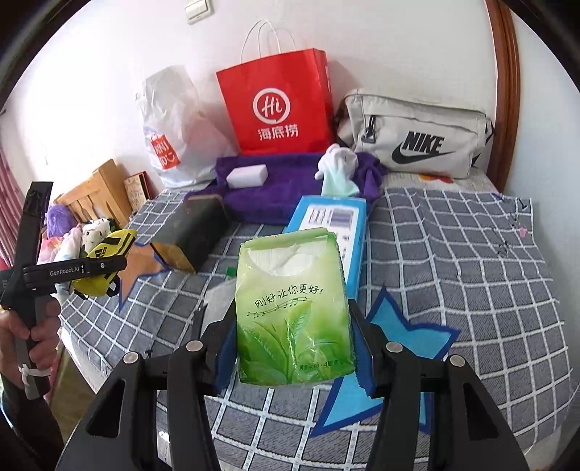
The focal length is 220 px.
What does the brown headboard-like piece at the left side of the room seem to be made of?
It seems to be made of wood.

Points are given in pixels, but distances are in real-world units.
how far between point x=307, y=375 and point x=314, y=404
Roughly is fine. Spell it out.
Five inches.

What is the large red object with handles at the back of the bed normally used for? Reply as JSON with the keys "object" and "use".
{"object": "red bag with handles", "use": "carrying shopping or other belongings"}

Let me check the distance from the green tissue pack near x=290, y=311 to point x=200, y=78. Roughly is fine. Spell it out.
Twenty-seven inches.

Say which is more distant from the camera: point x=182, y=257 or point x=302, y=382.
Point x=182, y=257.

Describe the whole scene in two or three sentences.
A bed with a dark checked cover holds an assortment of items, including bags, a folded purple cloth and several packages. Black gripper jaws in the foreground are at a green and white package. At the left edge, a hand is beside another black device that is next to a yellow and black item.

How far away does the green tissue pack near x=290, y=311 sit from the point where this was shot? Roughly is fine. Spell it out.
Four inches.

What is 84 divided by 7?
84 divided by 7 is 12.

